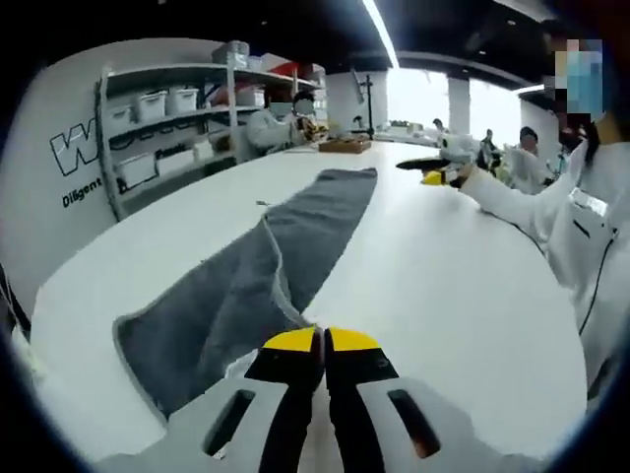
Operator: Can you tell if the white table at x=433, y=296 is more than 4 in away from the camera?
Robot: yes
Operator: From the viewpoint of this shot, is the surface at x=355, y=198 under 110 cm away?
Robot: yes
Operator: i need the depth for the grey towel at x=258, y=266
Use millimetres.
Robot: around 263 mm
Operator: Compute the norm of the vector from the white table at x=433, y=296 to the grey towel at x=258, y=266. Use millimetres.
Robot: around 221 mm
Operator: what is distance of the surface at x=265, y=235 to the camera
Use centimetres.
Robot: around 32.9 cm
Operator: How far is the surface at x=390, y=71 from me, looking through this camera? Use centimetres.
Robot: around 416.1 cm
